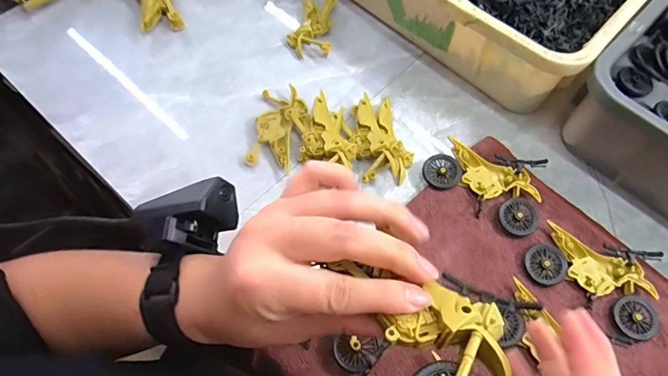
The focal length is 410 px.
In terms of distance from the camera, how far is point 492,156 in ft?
1.36

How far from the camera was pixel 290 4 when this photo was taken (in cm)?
53.7

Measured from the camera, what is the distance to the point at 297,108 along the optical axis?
1.444 ft

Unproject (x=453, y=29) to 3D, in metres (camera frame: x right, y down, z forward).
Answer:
(0.130, -0.170, 0.443)

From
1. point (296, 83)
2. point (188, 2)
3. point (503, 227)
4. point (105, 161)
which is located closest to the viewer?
point (503, 227)

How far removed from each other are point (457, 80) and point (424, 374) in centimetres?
37.7

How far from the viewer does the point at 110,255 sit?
0.30 meters

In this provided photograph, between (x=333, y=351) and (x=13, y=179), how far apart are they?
0.53 metres

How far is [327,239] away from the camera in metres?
0.19

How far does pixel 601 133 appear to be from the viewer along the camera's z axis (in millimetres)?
386

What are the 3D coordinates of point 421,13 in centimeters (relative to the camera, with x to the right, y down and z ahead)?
(9.9, -19.4, 46.1)

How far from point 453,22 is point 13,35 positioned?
1.647 ft

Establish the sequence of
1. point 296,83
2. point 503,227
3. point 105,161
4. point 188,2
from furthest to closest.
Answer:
point 188,2 → point 296,83 → point 105,161 → point 503,227

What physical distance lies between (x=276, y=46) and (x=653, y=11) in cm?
39.7

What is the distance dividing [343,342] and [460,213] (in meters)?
0.17

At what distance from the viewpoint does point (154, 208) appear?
27.8 cm

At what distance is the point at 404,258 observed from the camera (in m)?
0.19

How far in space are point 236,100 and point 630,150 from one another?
402 millimetres

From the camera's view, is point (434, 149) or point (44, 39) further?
point (44, 39)

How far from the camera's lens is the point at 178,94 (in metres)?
0.47

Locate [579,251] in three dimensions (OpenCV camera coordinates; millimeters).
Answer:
(227, 59, 367)

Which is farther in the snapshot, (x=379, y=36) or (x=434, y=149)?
(x=379, y=36)
